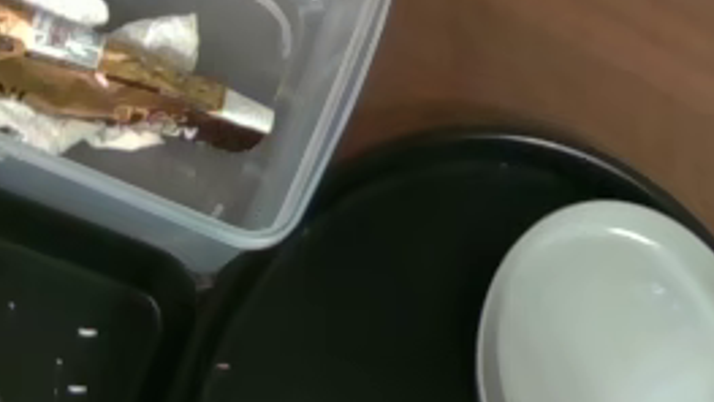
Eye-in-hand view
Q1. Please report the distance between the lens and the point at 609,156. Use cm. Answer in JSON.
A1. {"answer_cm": 54}

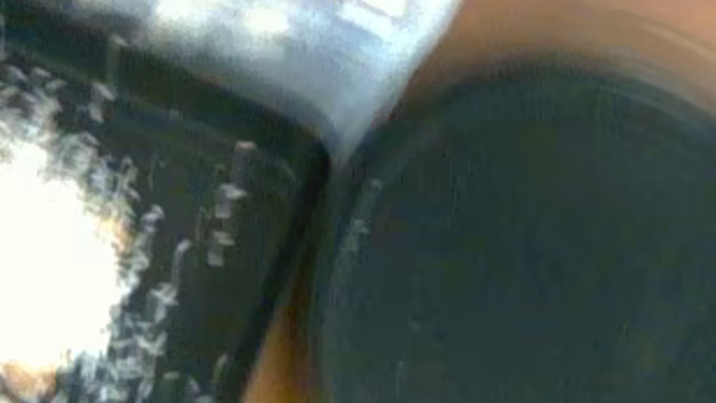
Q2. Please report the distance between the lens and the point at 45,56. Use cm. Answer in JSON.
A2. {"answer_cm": 35}

